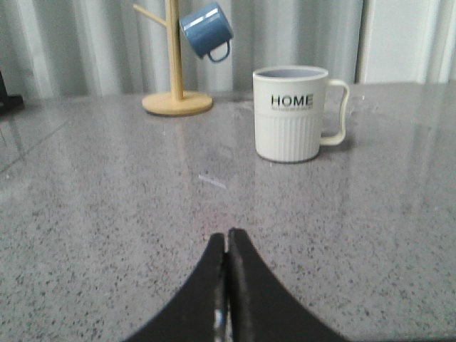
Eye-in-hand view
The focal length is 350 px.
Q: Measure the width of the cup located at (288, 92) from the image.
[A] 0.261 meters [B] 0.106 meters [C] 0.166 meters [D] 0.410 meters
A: B
